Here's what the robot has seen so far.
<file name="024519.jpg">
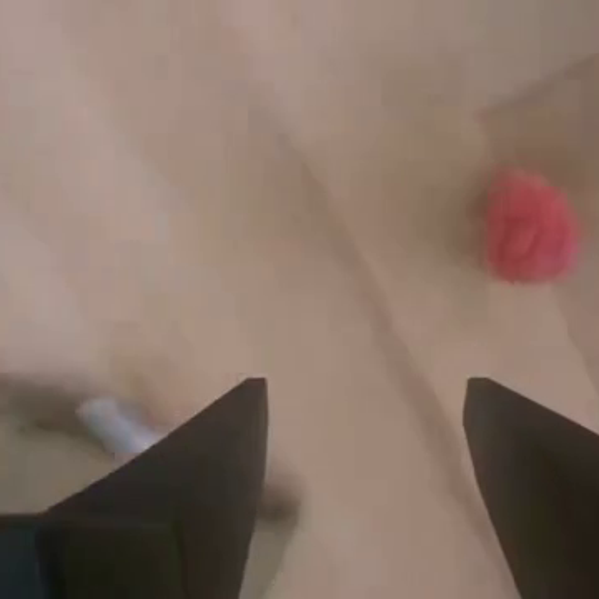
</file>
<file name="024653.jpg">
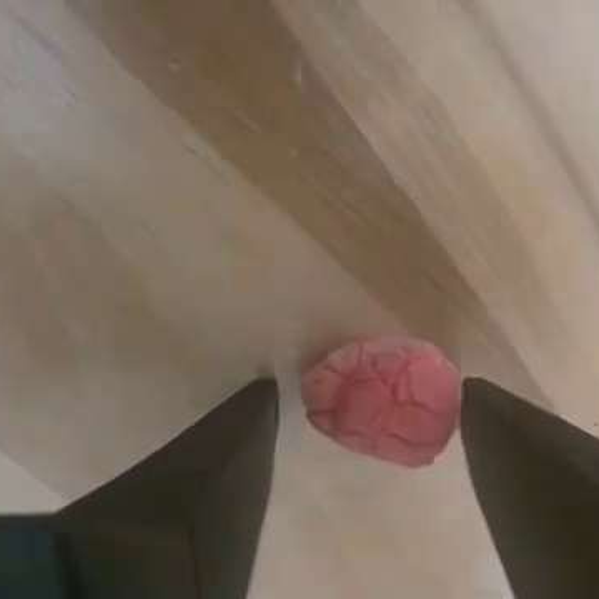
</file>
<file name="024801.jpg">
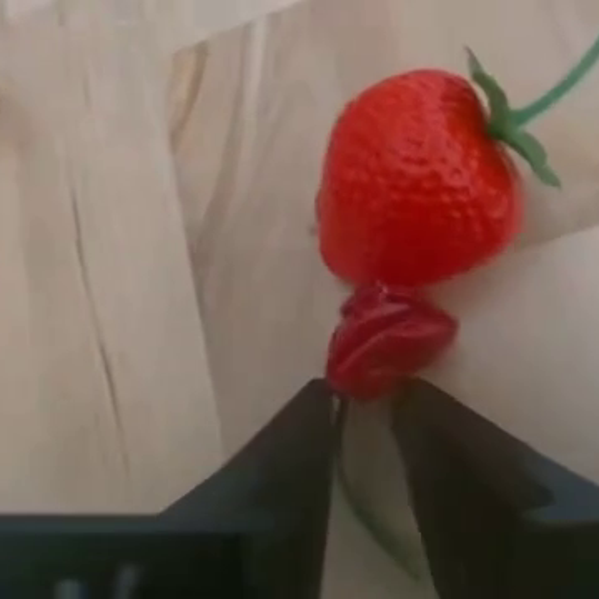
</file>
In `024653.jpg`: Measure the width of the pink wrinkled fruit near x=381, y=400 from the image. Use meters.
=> 0.028 m.
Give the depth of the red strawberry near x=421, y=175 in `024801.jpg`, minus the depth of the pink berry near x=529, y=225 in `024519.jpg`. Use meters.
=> -0.063 m.
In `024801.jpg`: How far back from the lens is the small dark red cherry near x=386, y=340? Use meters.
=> 0.087 m.
